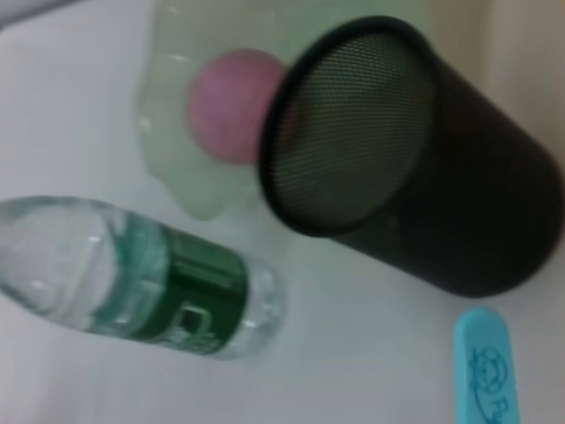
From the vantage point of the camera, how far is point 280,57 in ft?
1.443

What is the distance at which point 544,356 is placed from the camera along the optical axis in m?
0.276

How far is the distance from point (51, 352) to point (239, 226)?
0.669ft

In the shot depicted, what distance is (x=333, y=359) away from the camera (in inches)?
13.81

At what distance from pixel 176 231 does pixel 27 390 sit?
10.76 inches

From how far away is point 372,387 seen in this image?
12.97 inches

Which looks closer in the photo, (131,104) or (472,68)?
(472,68)

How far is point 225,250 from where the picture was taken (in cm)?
37.2

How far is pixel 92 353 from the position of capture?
19.77 inches

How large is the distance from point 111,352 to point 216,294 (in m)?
0.174

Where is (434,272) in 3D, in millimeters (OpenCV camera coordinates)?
(60, 24, 274)

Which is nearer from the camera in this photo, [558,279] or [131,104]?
[558,279]

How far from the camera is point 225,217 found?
0.444m

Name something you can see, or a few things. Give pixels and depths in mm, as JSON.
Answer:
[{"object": "pink peach", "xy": [234, 106], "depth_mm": 380}]

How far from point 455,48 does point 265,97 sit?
10.3 centimetres

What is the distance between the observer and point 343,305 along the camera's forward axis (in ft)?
1.169

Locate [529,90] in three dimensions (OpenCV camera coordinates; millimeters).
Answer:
(112, -55, 317)
